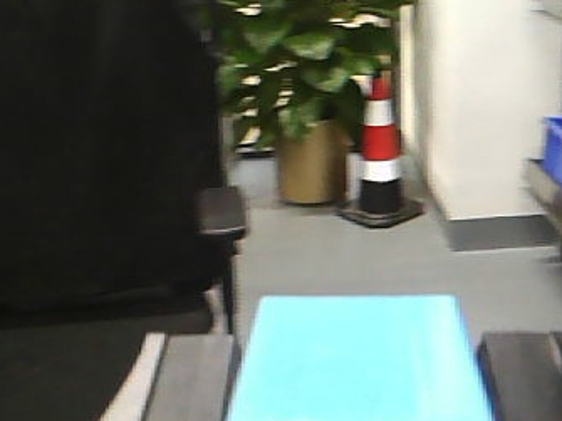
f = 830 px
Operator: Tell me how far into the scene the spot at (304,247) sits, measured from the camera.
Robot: 289 centimeters
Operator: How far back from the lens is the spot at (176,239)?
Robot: 158 centimeters
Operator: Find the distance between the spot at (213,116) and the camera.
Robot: 150 centimeters
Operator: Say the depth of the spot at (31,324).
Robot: 163 centimeters
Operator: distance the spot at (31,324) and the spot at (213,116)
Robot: 53 centimeters
